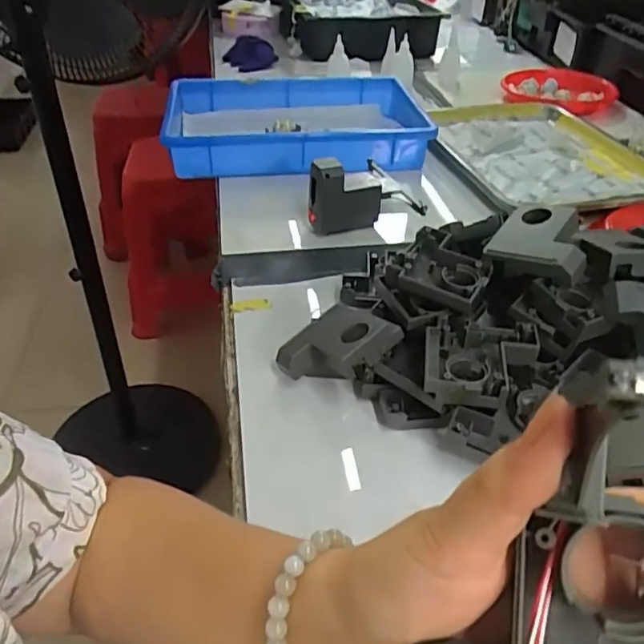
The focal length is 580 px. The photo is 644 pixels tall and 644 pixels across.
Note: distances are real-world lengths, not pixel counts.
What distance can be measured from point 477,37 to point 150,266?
1.152 metres

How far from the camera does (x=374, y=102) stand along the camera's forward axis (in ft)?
3.201

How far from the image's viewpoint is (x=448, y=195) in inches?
32.18

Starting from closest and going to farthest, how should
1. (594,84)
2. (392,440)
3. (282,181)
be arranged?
(392,440) → (282,181) → (594,84)

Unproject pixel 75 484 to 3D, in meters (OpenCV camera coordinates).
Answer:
(-0.126, 0.083, 0.295)

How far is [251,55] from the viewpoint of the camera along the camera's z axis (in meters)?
1.327

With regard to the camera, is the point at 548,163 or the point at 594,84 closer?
the point at 548,163

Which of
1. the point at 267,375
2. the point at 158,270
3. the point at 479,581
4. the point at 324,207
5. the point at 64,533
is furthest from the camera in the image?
the point at 158,270

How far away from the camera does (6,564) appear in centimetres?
25.6

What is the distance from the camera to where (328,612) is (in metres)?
0.191

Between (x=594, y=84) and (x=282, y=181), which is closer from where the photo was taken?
(x=282, y=181)

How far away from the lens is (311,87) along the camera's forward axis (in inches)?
36.61

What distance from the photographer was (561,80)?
1110mm

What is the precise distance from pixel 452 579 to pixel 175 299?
168.6cm

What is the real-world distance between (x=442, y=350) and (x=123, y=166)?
1.461 metres

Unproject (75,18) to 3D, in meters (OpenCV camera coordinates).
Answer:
(-0.366, -0.450, 0.856)

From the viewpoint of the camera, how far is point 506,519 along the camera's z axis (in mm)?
147

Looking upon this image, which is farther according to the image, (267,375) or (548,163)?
(548,163)

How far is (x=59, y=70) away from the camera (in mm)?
949

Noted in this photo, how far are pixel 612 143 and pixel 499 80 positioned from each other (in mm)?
378

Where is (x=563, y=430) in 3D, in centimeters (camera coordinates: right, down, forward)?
(5.7, 2.6, 13.6)

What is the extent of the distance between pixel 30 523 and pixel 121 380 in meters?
1.259

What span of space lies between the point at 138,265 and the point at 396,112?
1.068 meters
